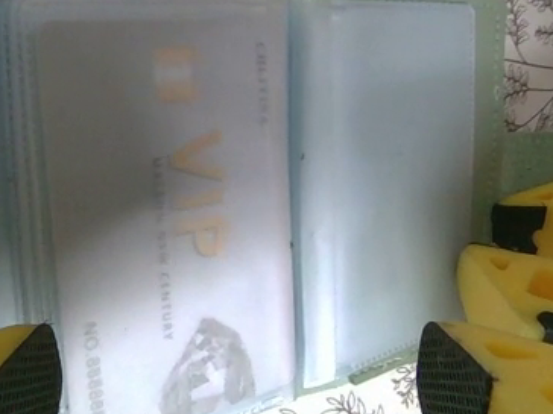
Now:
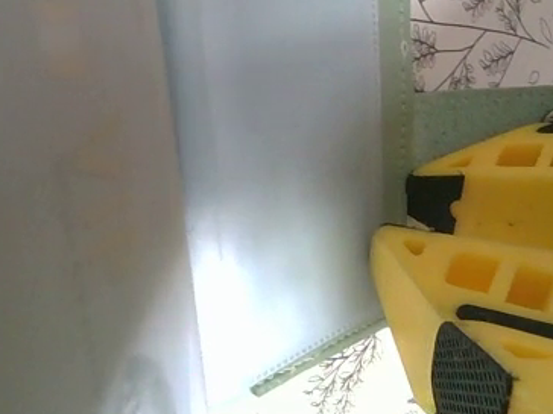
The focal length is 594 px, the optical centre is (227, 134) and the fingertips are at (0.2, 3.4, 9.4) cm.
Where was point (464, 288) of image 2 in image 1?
[544, 299]
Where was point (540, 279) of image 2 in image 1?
out of view
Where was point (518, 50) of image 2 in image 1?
out of view
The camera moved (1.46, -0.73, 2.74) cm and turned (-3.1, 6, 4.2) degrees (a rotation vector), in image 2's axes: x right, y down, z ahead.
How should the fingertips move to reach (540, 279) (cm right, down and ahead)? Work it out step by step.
In image 1: out of view, so can't triangulate
Depth by eye ≈ 11.7 cm
Right of the camera = (x − centre x) × depth ÷ focal length = (540 − 227) × 11.7 ÷ 594 = 6.2 cm
Down from the camera = (y − centre y) × depth ÷ focal length = (279 − 134) × 11.7 ÷ 594 = 2.9 cm
Offset = (right, down, depth) − fingertips = (6.2, 2.9, 11.7) − (0.2, 3.4, 9.4) = (6.0, -0.5, 2.3) cm
Between the fingers? no
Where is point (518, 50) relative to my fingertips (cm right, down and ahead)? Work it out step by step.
In image 1: out of view, so can't triangulate
Depth by eye ≈ 19.5 cm
Right of the camera ≈ 9.7 cm
Down from the camera ≈ -2.8 cm
Offset = (right, down, depth) − fingertips = (9.7, -2.8, 19.5) − (0.2, 3.4, 9.4) = (9.5, -6.2, 10.1) cm
Between the fingers? no
